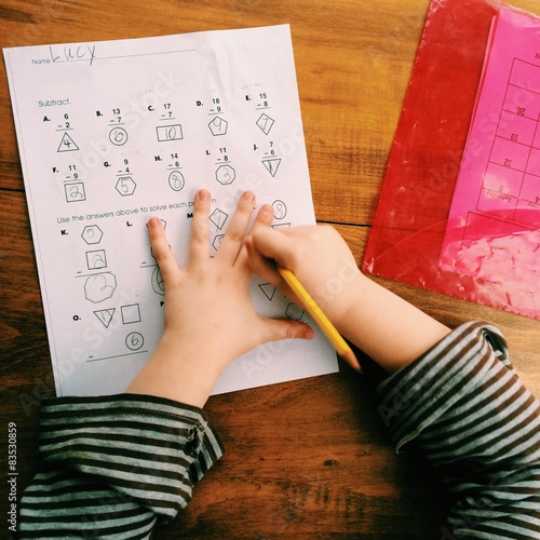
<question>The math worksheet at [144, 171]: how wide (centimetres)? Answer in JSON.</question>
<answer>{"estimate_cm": 22.6}</answer>
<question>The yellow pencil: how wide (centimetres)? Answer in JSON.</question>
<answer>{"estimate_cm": 0.8}</answer>
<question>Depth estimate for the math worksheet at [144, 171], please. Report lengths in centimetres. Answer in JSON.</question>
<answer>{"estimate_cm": 61.9}</answer>
